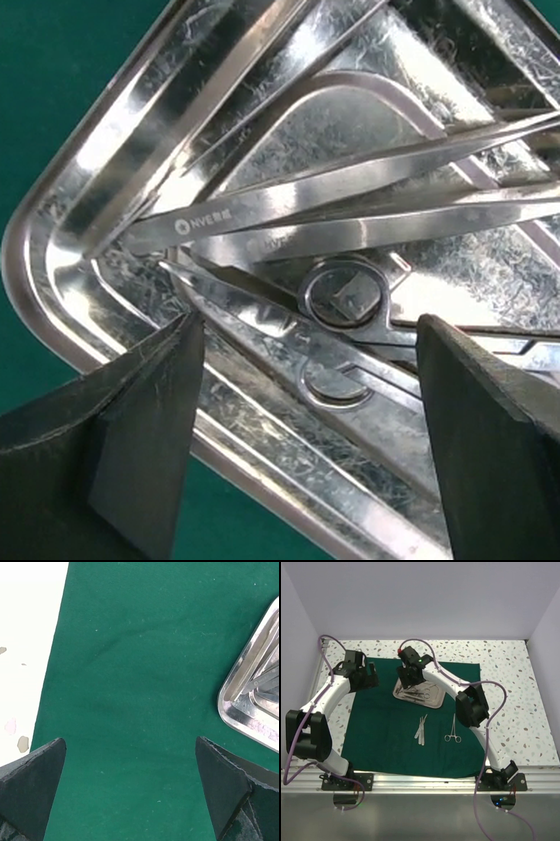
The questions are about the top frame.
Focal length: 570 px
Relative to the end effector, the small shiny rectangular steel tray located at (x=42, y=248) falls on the left.
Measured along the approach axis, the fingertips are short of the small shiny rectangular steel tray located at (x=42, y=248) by 0.029 m.
